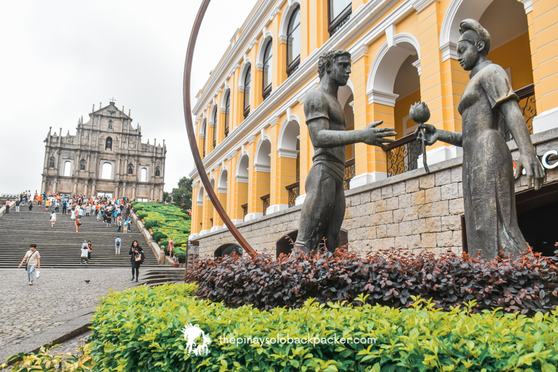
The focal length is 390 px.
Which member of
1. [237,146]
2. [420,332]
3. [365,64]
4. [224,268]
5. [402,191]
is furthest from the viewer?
[237,146]

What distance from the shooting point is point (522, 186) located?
661 centimetres

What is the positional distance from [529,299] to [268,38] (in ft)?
57.7

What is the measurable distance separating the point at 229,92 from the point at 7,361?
21.3 metres

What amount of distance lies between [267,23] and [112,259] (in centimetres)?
1632

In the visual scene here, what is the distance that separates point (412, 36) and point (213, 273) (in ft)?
27.5

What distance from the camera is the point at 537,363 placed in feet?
5.16

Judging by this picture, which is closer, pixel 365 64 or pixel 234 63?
pixel 365 64

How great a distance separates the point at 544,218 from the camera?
8141 millimetres

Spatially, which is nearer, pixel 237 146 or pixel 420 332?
pixel 420 332

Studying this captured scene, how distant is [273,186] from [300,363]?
14.2 metres

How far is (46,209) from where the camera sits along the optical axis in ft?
140

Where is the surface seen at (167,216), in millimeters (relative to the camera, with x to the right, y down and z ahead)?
(-12804, 3452, 44750)

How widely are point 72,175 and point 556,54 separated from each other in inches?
2954

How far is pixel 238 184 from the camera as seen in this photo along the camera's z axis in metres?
20.4

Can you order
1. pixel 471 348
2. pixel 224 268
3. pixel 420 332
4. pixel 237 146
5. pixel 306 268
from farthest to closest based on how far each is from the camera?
pixel 237 146 > pixel 224 268 > pixel 306 268 > pixel 420 332 > pixel 471 348

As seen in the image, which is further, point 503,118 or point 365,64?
point 365,64

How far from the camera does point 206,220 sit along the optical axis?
24266mm

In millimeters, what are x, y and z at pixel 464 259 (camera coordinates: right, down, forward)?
(1519, 601, 3189)

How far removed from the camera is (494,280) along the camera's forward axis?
2779 millimetres

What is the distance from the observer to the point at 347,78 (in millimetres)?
4129

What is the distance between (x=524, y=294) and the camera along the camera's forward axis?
2.60 meters

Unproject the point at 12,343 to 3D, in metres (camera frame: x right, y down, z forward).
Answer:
(-3.34, 1.98, 4.89)
